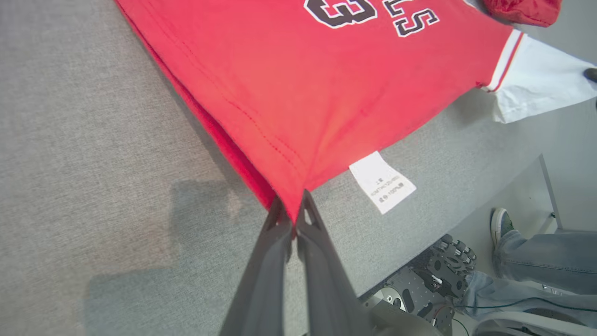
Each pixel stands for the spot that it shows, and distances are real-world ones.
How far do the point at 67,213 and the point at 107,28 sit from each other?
0.13 metres

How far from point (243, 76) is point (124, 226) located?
5.11 inches

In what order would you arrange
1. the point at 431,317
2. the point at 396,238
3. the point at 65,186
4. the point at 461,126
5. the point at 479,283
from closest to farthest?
the point at 65,186
the point at 396,238
the point at 461,126
the point at 431,317
the point at 479,283

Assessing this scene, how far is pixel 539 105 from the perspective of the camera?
0.846 feet

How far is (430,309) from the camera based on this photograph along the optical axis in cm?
53.8

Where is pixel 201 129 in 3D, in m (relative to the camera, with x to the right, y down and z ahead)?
(-0.070, -0.024, 0.168)

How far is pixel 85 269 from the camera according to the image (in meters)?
0.14

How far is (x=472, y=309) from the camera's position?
2.191 feet

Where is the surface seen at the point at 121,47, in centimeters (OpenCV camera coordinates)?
(-12.2, -8.0, 15.5)

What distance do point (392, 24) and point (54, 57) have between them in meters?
0.30

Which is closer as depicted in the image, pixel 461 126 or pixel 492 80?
pixel 492 80

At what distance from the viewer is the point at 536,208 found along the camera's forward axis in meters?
1.03

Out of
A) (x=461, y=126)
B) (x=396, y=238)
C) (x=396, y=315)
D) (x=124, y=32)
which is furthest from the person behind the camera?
(x=396, y=315)

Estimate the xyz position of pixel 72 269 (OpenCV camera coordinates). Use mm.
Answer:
(-137, 65, 134)

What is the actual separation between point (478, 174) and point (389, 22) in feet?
0.80

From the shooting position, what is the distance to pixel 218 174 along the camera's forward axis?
171 millimetres

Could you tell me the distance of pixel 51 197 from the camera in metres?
0.13

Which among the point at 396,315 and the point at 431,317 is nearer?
the point at 396,315

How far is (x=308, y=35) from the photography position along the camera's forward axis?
8.04 inches

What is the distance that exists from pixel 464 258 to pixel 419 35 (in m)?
0.55

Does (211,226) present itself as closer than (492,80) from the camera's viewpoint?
Yes

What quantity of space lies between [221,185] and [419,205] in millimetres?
220

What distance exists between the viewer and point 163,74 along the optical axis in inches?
6.40
